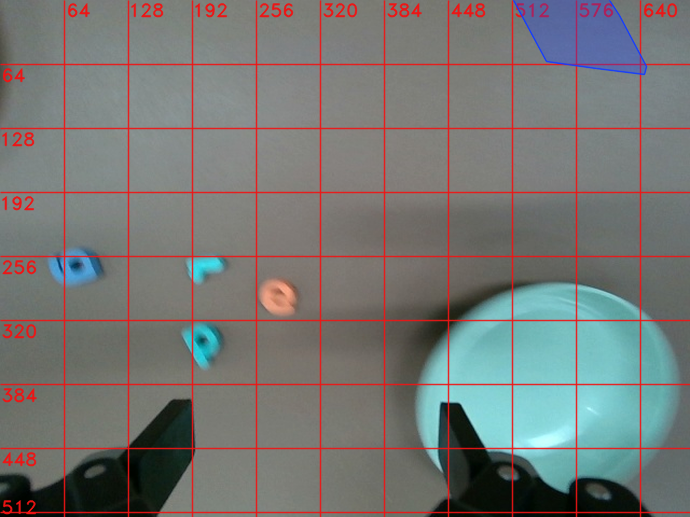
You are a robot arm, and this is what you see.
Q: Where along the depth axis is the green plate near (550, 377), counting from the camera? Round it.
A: About 0.34 m.
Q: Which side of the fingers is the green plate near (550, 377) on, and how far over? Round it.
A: Maybe 0.18 m right.
